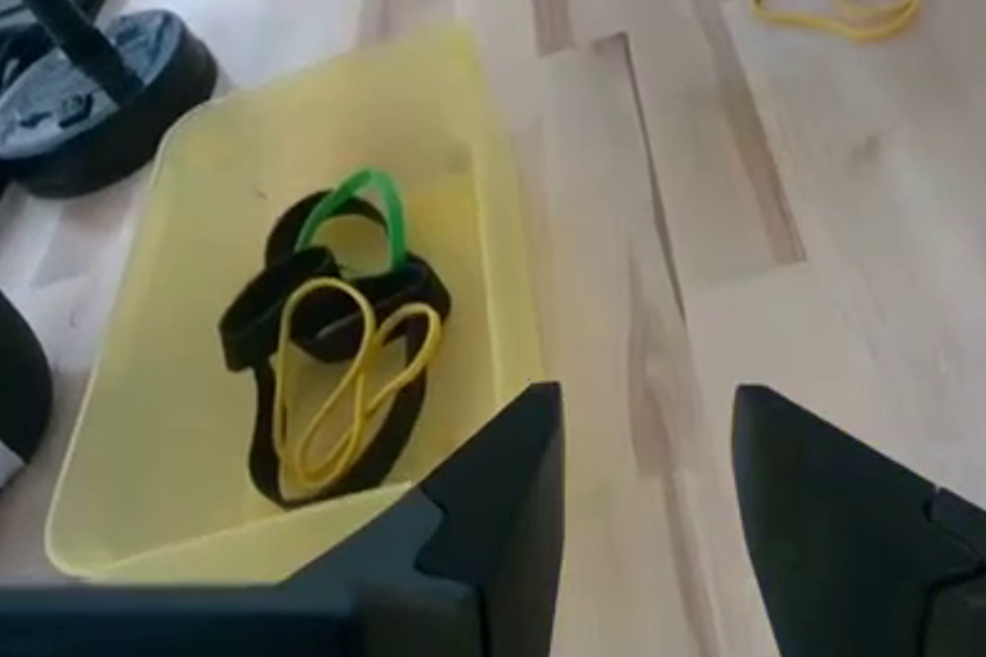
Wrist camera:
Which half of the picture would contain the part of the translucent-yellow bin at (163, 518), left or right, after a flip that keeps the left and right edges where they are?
left
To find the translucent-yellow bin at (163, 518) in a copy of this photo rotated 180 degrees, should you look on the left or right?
right
